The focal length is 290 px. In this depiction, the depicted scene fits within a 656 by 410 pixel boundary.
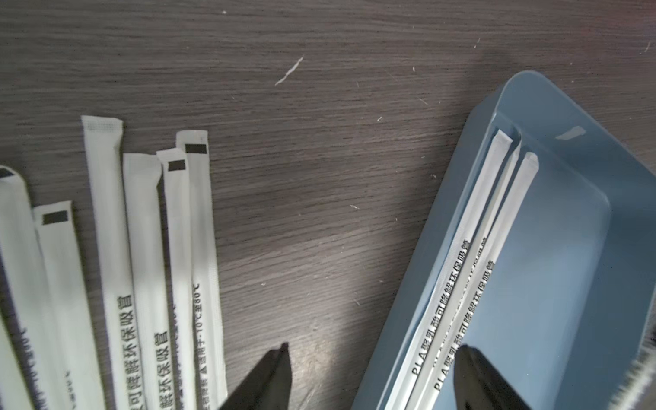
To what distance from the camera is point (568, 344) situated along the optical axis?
0.707 ft

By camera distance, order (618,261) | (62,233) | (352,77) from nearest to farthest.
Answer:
(62,233) → (352,77) → (618,261)

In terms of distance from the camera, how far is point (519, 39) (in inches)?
8.30

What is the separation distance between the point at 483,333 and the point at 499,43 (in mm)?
204

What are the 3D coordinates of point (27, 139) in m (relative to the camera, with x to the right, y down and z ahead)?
(-0.137, -0.028, 0.153)

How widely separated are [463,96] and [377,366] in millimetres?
180

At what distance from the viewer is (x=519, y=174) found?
19.8 centimetres

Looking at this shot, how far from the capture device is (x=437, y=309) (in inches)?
7.22

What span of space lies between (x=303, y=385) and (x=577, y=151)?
0.812 feet

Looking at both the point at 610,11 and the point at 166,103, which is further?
the point at 610,11

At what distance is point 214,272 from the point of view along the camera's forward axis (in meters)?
0.167

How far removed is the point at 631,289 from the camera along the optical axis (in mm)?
196

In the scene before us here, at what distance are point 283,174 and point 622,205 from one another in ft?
0.903

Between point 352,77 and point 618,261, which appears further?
point 618,261

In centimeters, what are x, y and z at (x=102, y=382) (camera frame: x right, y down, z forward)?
(-10.9, 8.2, 15.9)

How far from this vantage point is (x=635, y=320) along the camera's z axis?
18.7cm

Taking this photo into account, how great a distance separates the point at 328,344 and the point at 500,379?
12.9 centimetres

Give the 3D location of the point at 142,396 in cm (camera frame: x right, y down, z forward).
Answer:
(-9.2, 9.0, 15.9)

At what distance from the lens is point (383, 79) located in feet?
0.615

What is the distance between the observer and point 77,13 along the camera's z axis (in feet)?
0.514

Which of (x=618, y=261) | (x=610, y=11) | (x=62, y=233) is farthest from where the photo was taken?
(x=610, y=11)

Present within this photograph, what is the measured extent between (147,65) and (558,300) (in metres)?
0.315

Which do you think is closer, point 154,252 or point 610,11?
point 154,252
